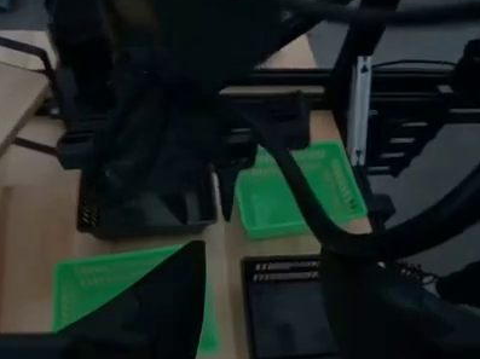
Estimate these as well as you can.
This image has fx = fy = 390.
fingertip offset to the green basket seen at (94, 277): 16.4 cm to the left / 17.6 cm down / 27.6 cm forward.
